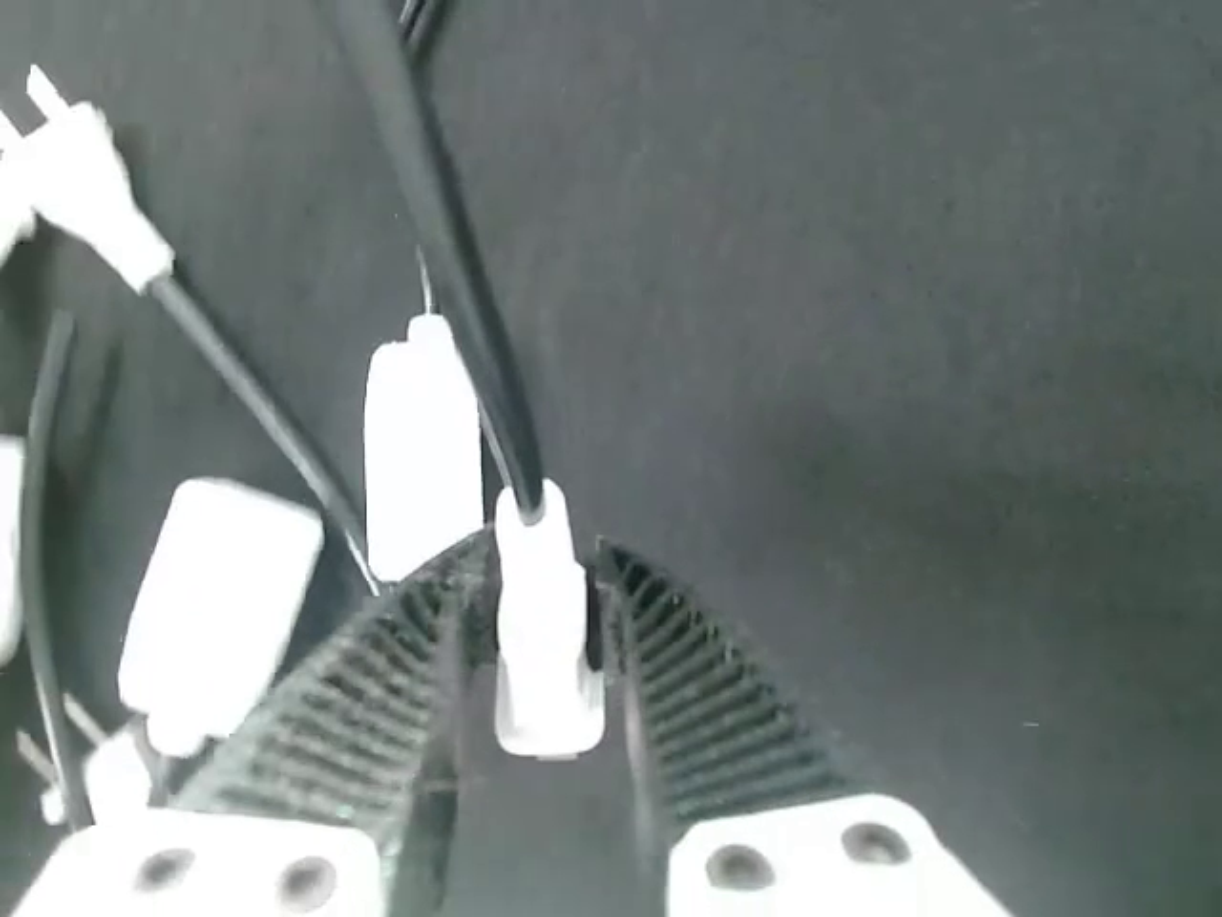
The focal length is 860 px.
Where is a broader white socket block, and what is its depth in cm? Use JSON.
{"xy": [216, 608], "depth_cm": 18.7}
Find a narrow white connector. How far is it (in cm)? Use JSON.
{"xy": [539, 652], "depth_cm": 12.0}
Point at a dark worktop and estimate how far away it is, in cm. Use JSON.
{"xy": [917, 344], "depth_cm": 20.6}
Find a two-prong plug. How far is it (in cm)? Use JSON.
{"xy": [83, 182], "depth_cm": 19.9}
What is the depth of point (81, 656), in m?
0.205
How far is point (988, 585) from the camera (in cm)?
20.5
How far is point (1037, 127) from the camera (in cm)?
20.7
